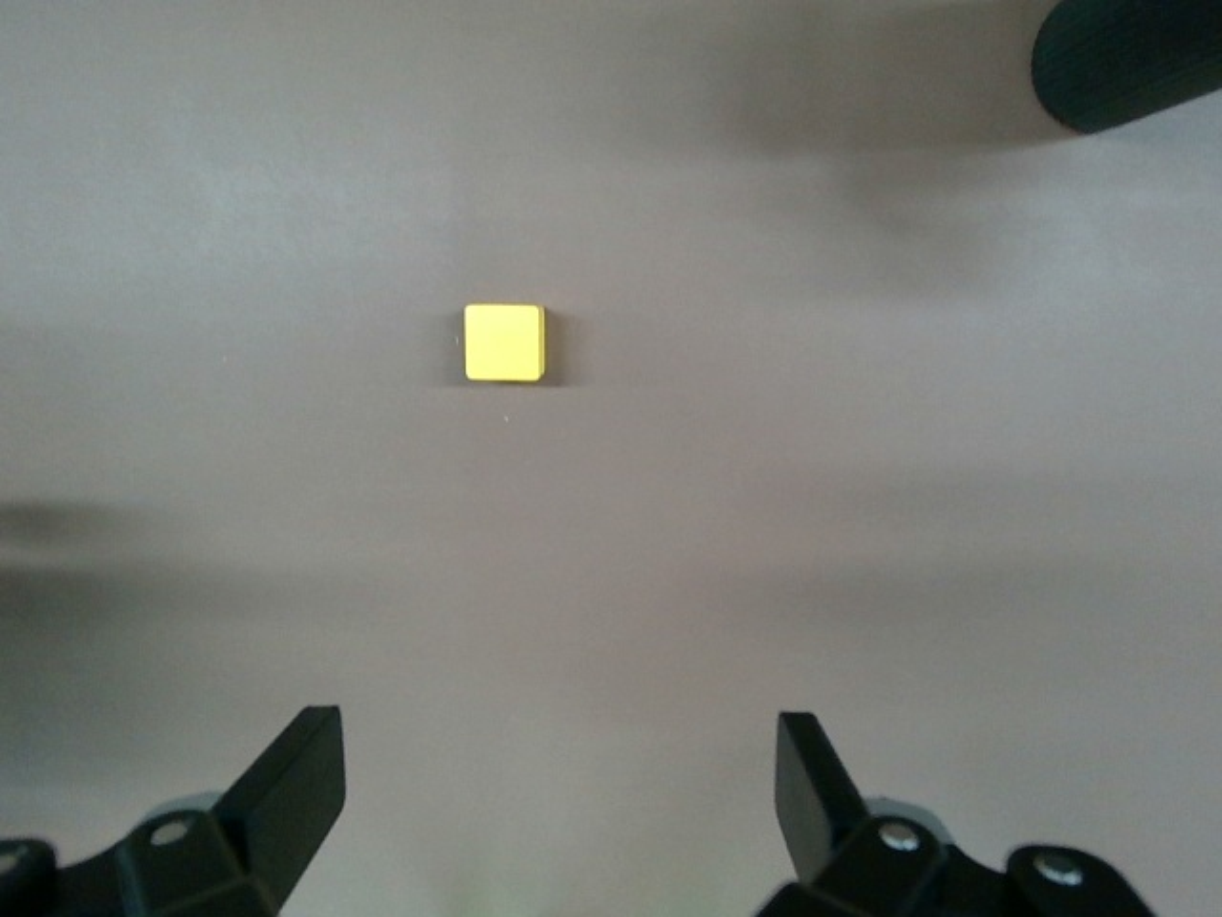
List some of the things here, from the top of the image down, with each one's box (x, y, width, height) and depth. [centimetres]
dark green cylinder: [1033, 0, 189, 134]; 44.0 cm
yellow cube: [464, 304, 82, 78]; 49.8 cm

